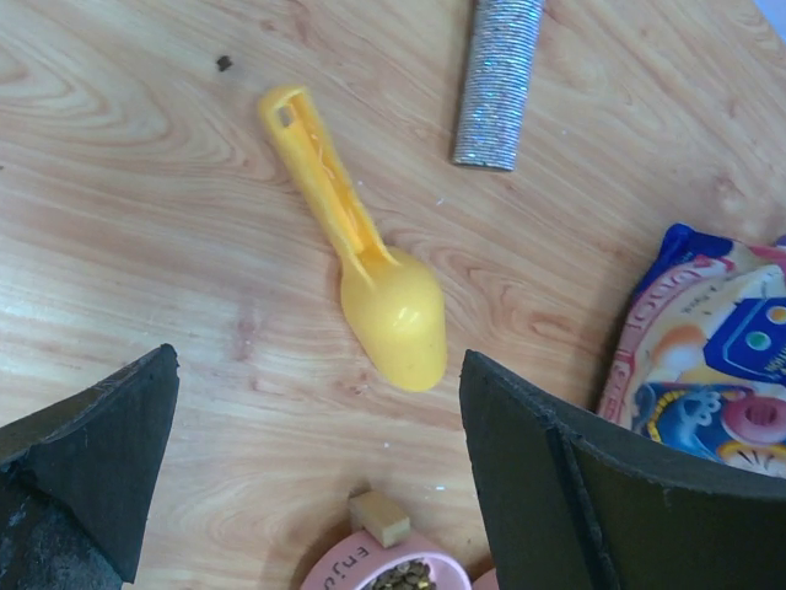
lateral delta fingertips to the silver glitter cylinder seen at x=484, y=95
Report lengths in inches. right 3.9
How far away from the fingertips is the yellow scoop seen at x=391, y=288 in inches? 6.3
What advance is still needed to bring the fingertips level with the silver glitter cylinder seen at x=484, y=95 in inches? 8.8
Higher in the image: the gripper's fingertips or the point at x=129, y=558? the gripper's fingertips
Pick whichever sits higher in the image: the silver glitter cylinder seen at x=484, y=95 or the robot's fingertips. the silver glitter cylinder seen at x=484, y=95
